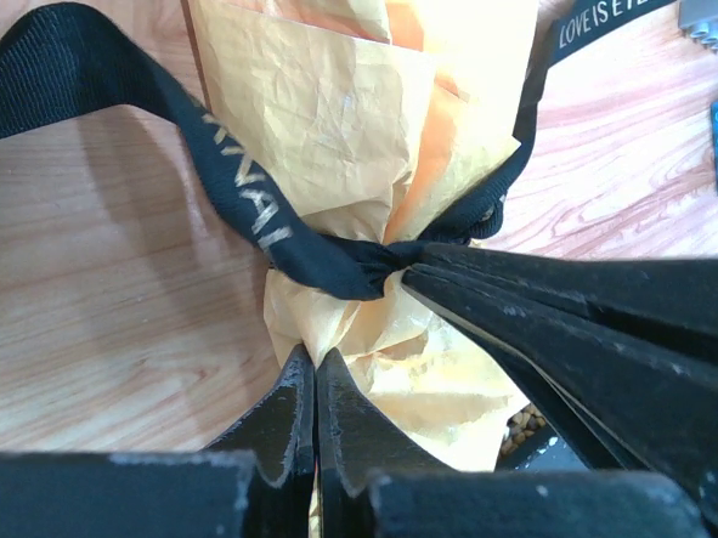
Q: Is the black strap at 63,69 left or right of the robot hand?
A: left
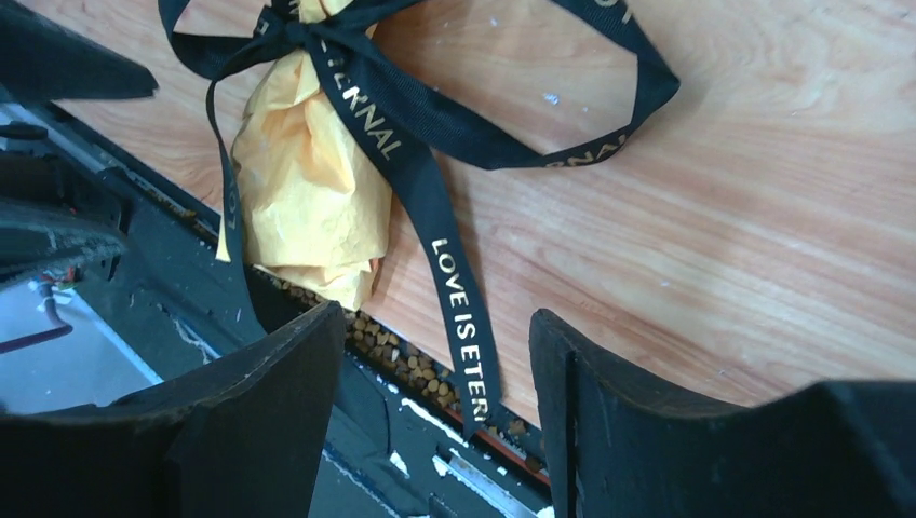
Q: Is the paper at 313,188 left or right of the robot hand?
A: left
